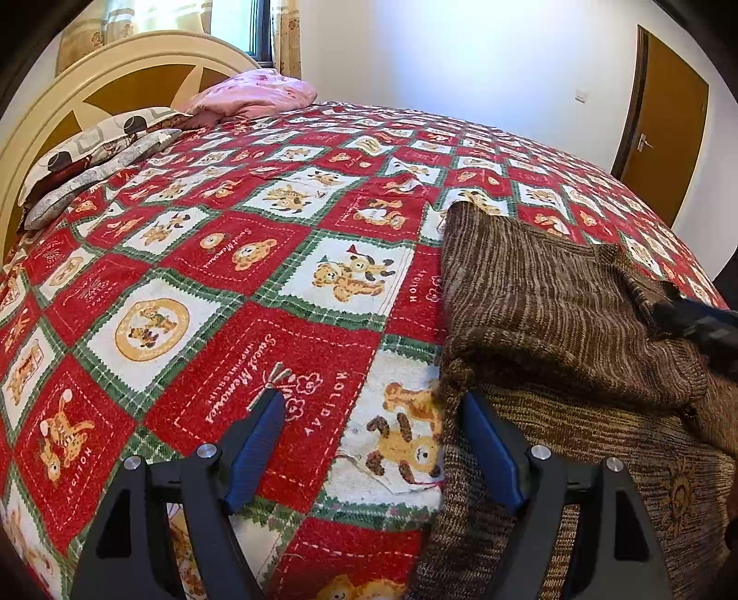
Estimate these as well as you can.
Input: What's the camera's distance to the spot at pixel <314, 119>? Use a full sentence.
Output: From the viewpoint of this photo, the spot at pixel <314, 119> is 26.0 inches away.
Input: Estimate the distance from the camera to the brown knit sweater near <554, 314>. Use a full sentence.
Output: The brown knit sweater near <554, 314> lies at roughly 5.2 inches from the camera.
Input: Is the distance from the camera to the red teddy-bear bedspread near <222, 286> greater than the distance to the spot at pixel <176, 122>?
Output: No.
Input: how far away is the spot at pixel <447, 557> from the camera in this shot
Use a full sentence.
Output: From the lens, the spot at pixel <447, 557> is about 2.7 inches away.
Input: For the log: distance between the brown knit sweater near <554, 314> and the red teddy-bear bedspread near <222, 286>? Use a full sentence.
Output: The segment joining the brown knit sweater near <554, 314> and the red teddy-bear bedspread near <222, 286> has a length of 7.8 inches.
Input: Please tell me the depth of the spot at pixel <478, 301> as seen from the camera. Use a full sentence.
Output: From the viewpoint of this photo, the spot at pixel <478, 301> is 5.6 inches away.
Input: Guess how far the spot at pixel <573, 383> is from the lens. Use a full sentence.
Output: From the lens, the spot at pixel <573, 383> is about 4.2 inches away.
